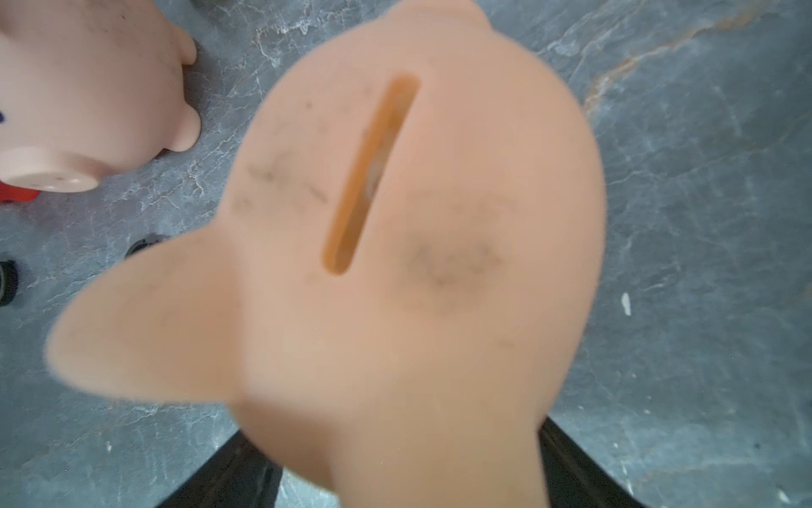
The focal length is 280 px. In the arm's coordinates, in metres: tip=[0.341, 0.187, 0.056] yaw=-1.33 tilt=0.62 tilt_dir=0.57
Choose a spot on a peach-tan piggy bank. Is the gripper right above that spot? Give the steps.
Peach-tan piggy bank: at (94, 108)
Spot straight below the gripper: (420, 374)
Error right in the image ≈ -0.135 m
Error up in the image ≈ 0.110 m
Image right, in the arm's axes = (cos(yaw), sin(yaw)) = (cos(-1.33), sin(-1.33)) = (0.238, -0.971)
Image up, in the arm's axes = (-sin(yaw), cos(yaw)) = (0.971, 0.238)
Move = error right × image right + error up × image up = -0.135 × (0.238, -0.971) + 0.110 × (0.971, 0.238) = (0.075, 0.157) m
New position = tip + move = (0.341, 0.187) + (0.075, 0.157) = (0.416, 0.344) m
Length of the move = √(0.075² + 0.157²) = 0.174 m
Lined up (within 0.02 m)? 0.174 ≥ 0.02, so no
